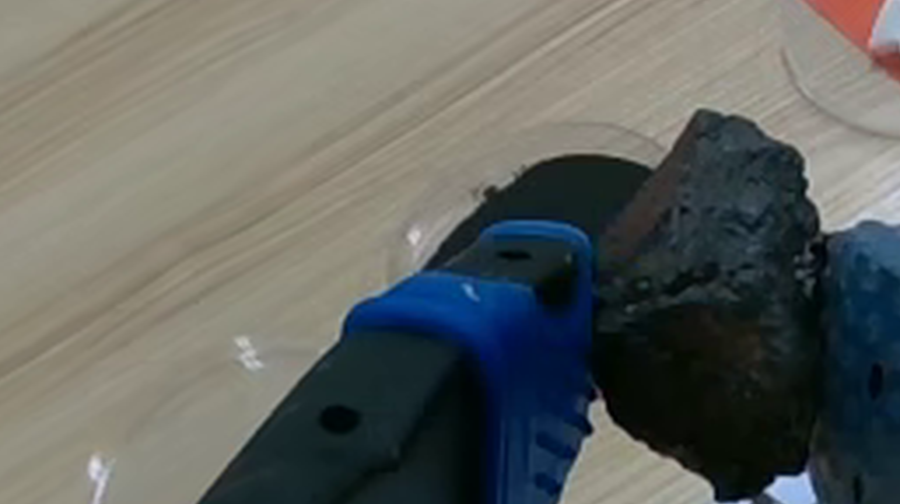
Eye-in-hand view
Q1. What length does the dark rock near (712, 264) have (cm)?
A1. about 3.7 cm

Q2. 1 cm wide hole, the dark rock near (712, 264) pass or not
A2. no

